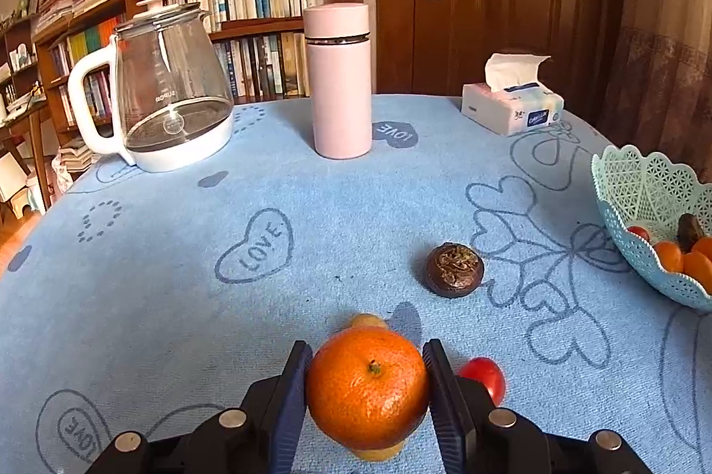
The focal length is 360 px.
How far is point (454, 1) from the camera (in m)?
0.92
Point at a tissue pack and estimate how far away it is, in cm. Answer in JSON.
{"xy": [512, 105], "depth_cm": 39.6}
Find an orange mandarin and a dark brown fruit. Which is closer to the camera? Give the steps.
Orange mandarin: at (367, 386), depth ≈ 9.4 cm
Dark brown fruit: at (454, 268), depth ≈ 22.7 cm
Comparison: 9.4 < 22.7
Closer to the camera: orange mandarin
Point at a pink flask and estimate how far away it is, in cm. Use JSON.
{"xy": [341, 81], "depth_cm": 31.9}
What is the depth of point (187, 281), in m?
0.24
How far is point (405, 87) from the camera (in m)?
1.16
